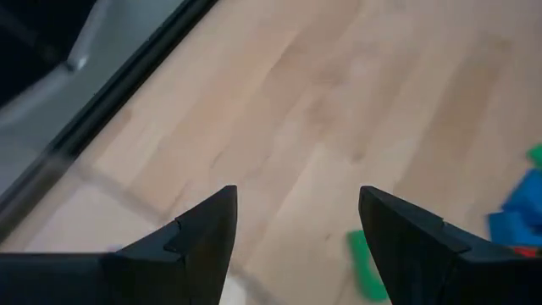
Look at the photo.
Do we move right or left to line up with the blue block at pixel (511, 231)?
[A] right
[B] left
A
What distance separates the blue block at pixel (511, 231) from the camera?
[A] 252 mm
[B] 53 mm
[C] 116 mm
A
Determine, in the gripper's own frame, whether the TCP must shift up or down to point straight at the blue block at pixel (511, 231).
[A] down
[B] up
A
